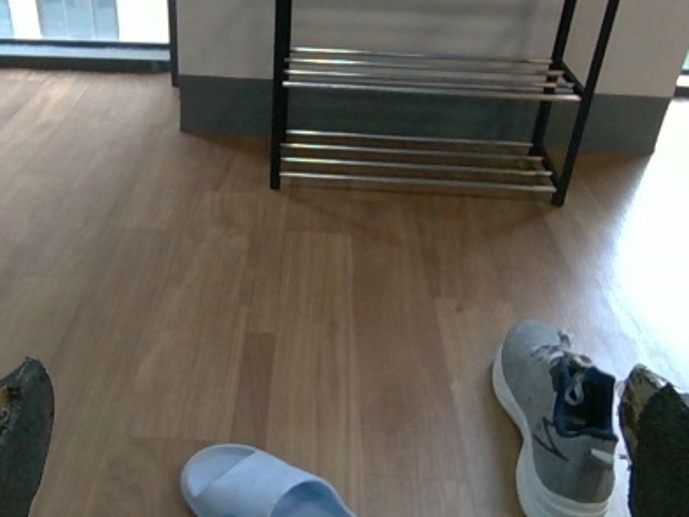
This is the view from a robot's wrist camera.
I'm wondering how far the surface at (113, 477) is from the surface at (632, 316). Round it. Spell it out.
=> sixty-eight centimetres
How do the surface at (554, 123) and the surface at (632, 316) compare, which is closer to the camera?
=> the surface at (632, 316)
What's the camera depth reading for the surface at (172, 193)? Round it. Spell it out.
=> one hundred seventeen centimetres
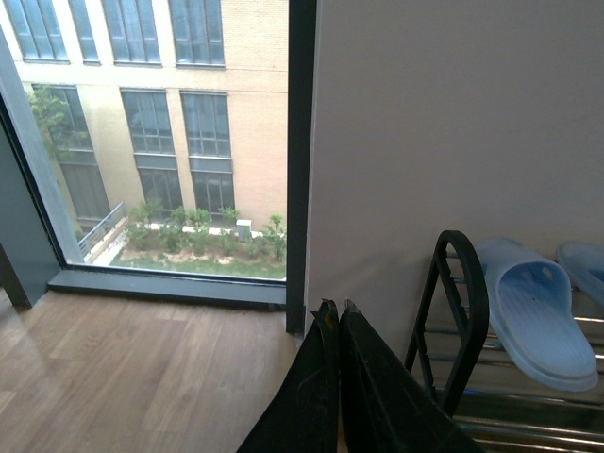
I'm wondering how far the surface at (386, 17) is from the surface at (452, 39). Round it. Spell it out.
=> eight centimetres
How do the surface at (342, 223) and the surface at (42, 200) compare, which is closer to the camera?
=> the surface at (342, 223)
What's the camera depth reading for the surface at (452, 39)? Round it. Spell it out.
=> forty-two centimetres
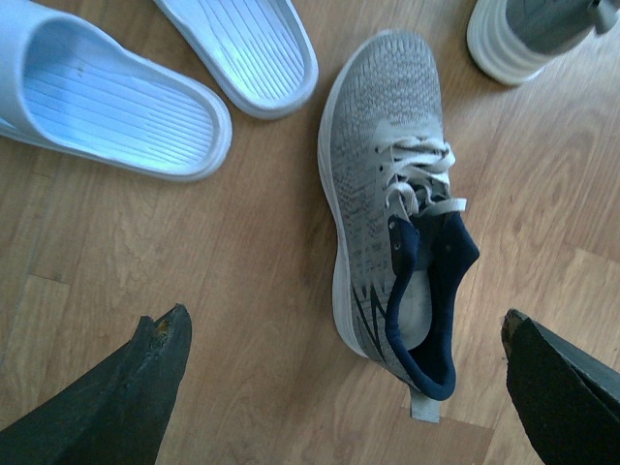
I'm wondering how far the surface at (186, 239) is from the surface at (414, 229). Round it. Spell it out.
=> nineteen centimetres
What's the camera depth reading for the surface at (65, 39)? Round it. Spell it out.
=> twenty-seven centimetres
